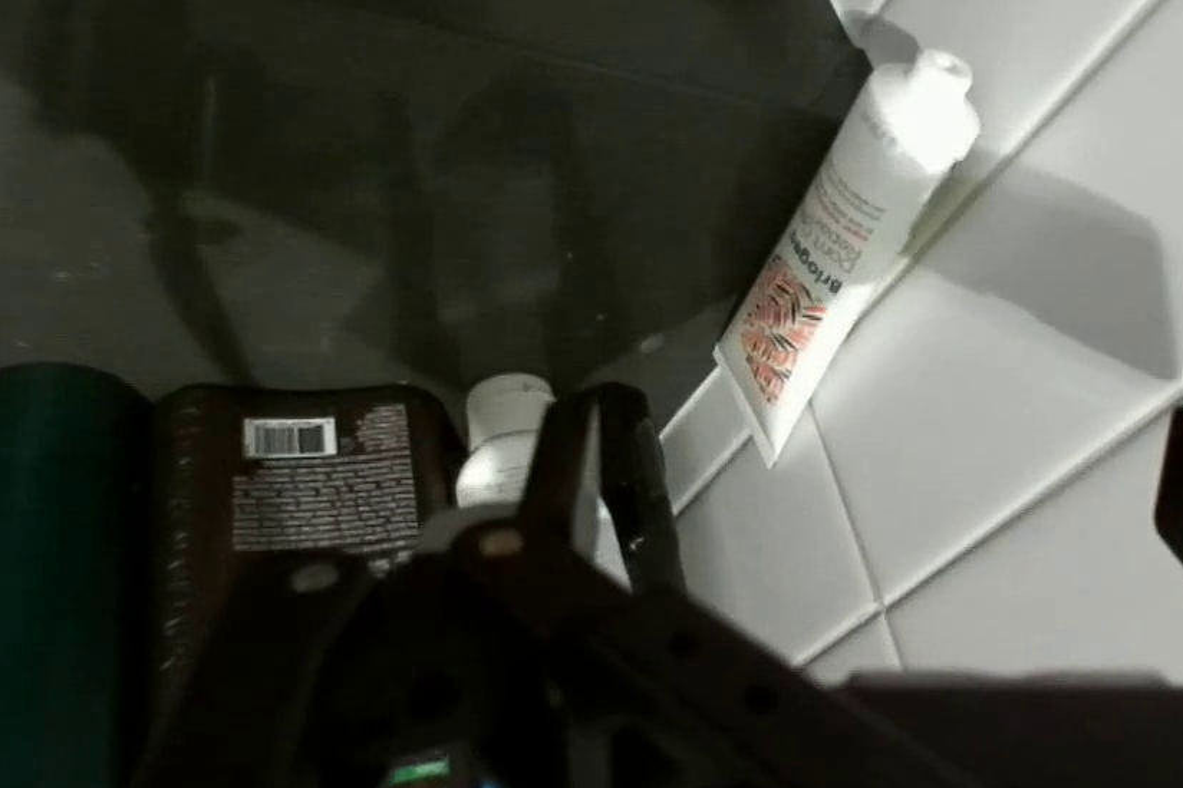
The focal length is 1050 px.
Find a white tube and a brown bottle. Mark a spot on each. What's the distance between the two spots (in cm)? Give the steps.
White tube: pixel (833, 246), depth: about 26.7 cm
Brown bottle: pixel (329, 462), depth: about 30.1 cm
Difference across the image: about 15.2 cm
Depth difference = 30.1 - 26.7 = 3.4 cm
Straight-line distance = sqrt(difference across the image^2 + depth difference^2) = sqrt(15.2^2 + 3.4^2) = 15.6 cm
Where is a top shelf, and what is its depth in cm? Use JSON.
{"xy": [342, 131], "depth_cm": 23.8}
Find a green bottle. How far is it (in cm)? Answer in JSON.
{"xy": [58, 534], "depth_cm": 25.5}
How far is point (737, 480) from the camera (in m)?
0.34
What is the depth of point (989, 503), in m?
0.25
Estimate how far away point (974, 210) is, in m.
0.26
